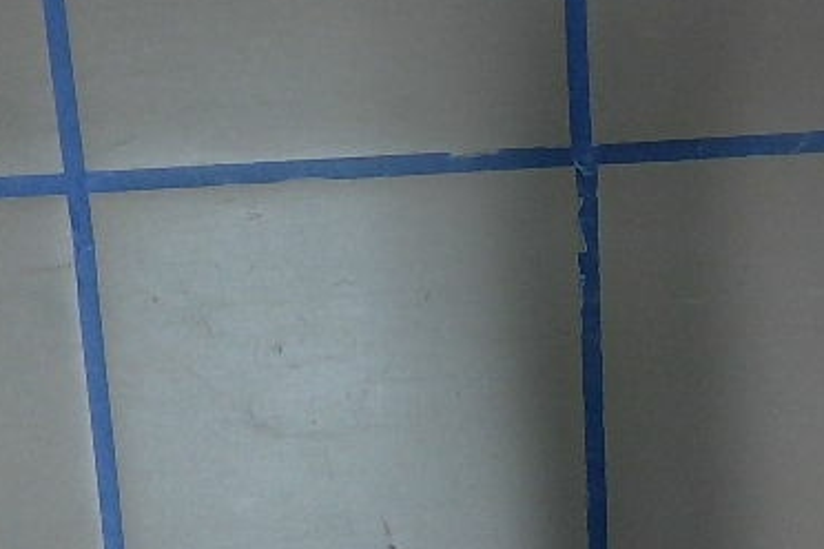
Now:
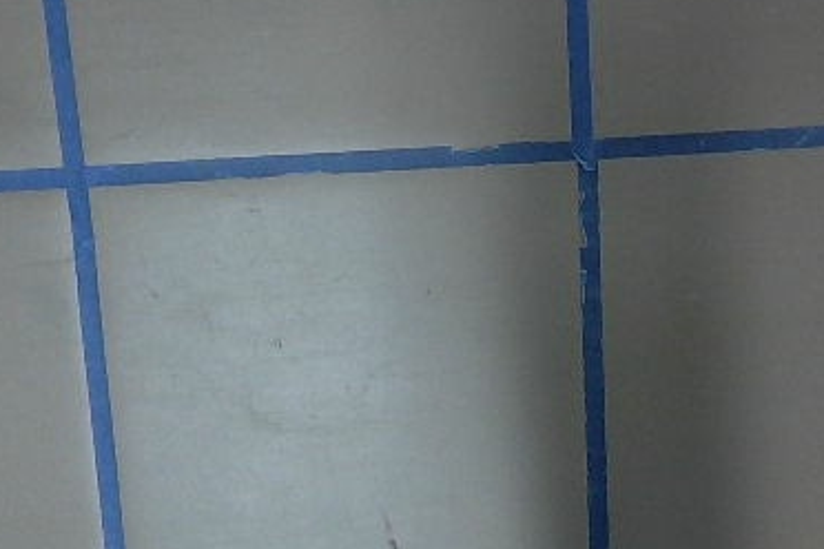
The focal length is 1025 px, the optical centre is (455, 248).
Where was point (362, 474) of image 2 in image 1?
[361, 479]
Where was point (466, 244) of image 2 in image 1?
[465, 249]
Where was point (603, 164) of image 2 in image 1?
[602, 170]
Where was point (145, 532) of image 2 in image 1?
[144, 537]
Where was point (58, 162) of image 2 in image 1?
[59, 168]
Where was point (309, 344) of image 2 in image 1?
[308, 349]
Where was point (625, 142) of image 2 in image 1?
[624, 148]
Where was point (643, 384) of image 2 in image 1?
[642, 388]
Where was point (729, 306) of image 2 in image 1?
[728, 311]
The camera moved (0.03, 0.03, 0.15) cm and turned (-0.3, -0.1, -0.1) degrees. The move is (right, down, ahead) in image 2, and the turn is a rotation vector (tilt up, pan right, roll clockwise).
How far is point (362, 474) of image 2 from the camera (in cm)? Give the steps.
In image 1: (361, 479)
Lens distortion: small
With the camera's turn undone = (361, 479) rotated by (0.3, 0.1, 0.1) degrees = (363, 473)
Shift in x = 363 - 362 = 1 px, too small to triangulate
Depth by eye ≈ 51.1 cm
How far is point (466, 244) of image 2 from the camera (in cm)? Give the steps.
In image 1: (465, 249)
Lens distortion: small
With the camera's turn undone = (465, 249) rotated by (0.3, 0.1, 0.1) degrees = (467, 244)
Shift in x = 467 - 466 = 1 px, too small to triangulate
Depth by eye ≈ 49.3 cm
